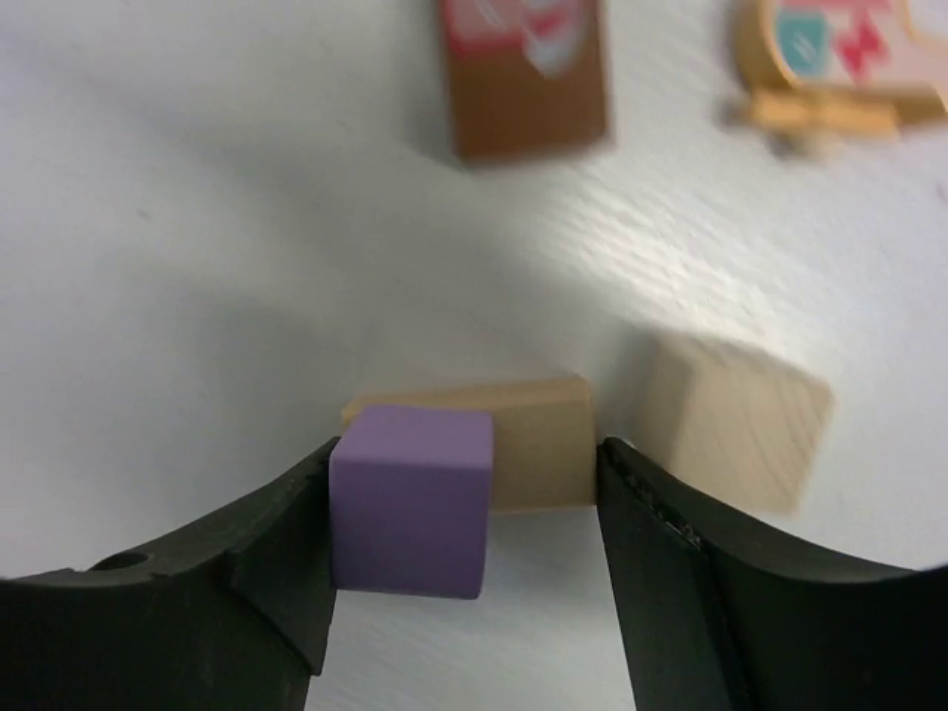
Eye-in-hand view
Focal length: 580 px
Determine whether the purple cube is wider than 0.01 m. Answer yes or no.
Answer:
yes
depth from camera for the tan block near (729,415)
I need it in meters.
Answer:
about 0.118 m
